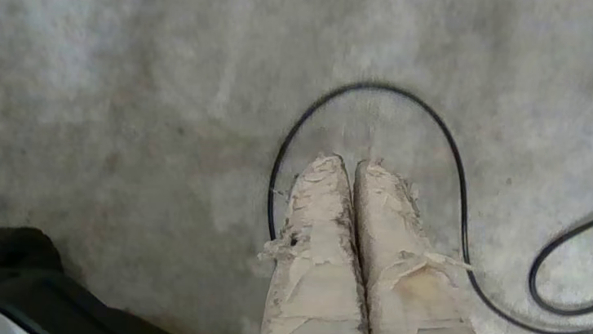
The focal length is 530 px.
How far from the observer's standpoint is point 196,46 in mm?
545

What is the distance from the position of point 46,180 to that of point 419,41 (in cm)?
41.8

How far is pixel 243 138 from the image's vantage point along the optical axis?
550mm

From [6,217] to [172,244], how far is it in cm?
18.6

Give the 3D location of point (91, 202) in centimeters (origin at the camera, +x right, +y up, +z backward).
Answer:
(-22.2, -3.9, -56.8)

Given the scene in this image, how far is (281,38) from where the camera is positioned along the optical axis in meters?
0.539

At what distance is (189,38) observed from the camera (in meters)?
0.545

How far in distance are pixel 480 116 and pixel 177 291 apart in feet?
1.215

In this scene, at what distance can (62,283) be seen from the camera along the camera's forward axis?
15.05 inches

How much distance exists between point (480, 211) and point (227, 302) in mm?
288

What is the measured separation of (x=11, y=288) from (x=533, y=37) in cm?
50.2

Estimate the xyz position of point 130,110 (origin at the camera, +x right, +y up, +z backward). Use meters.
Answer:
(-0.173, 0.057, -0.555)

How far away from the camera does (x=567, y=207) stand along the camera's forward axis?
0.533 meters

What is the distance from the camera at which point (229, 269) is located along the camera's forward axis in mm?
564

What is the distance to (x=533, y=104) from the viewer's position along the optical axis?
527 millimetres

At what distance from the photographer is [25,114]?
0.563 meters

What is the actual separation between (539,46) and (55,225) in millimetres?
538

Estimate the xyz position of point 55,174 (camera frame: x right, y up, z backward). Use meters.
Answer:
(-0.260, -0.009, -0.567)
